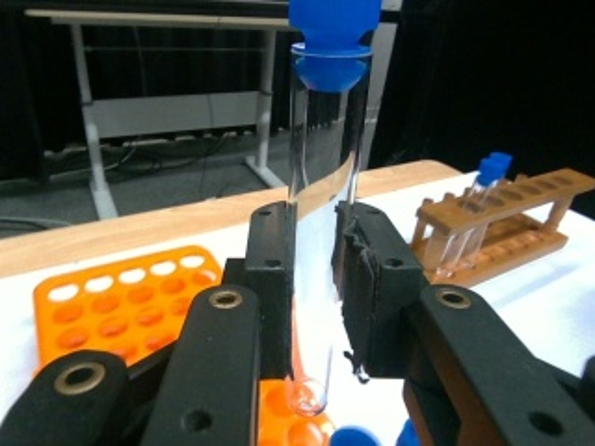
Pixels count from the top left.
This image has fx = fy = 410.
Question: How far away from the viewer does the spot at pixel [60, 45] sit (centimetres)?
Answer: The spot at pixel [60, 45] lies at roughly 174.1 centimetres from the camera.

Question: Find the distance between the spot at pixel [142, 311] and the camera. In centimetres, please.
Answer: Seen from the camera, the spot at pixel [142, 311] lies at a depth of 25.6 centimetres.

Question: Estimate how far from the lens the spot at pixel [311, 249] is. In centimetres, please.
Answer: The spot at pixel [311, 249] is at a depth of 8.3 centimetres.

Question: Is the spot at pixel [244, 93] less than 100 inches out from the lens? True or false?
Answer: True

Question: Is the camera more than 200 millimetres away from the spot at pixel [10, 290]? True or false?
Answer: True

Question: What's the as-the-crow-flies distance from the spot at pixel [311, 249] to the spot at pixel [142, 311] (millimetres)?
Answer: The segment joining the spot at pixel [311, 249] and the spot at pixel [142, 311] has a length of 208 millimetres.

